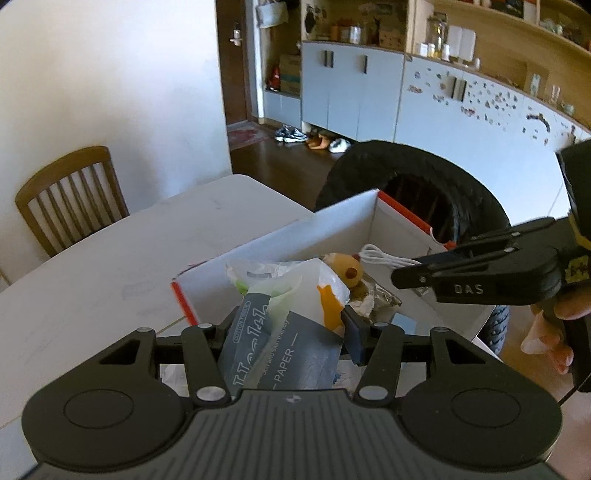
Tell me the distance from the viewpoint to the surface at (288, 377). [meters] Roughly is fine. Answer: about 0.10 meters
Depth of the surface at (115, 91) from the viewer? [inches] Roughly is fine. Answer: about 30 inches
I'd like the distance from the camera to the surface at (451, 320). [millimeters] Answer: about 314 millimeters
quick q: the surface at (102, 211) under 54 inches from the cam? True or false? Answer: true
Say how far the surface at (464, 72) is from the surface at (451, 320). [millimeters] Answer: about 1629 millimeters
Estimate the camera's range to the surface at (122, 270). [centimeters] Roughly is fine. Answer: about 39 centimeters
